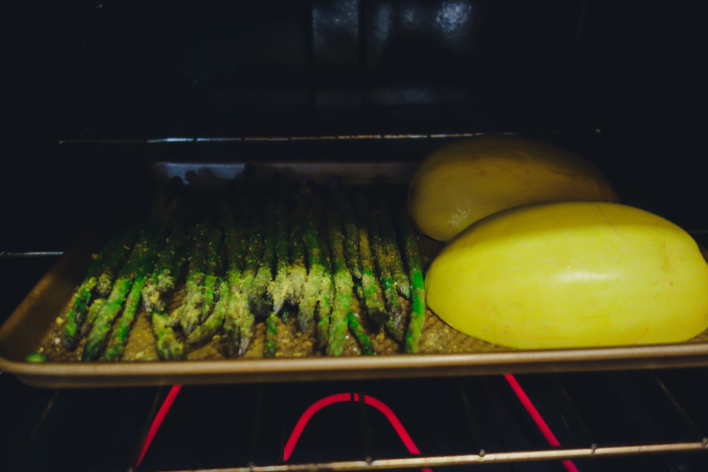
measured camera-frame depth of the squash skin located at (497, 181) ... 400 millimetres
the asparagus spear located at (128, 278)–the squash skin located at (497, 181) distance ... 306 millimetres
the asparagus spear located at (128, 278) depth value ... 392 millimetres
